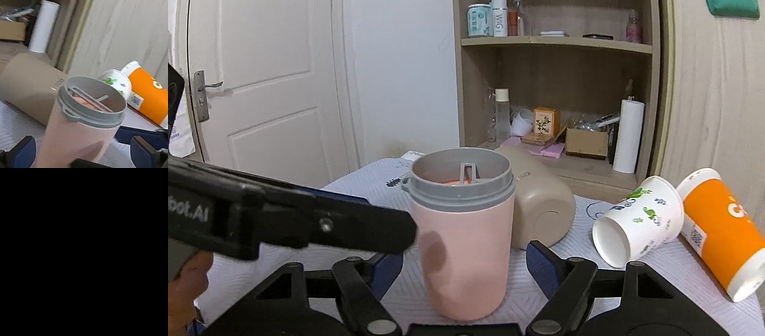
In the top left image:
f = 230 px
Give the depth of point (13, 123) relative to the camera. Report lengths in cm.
Roughly 28.9 cm.
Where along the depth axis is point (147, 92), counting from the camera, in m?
Depth: 0.417 m.
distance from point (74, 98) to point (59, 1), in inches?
Roughly 24.5 in.
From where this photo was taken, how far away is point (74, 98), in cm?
About 17.2 cm.
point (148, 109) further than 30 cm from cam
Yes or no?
yes
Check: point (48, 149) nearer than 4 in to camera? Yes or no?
no
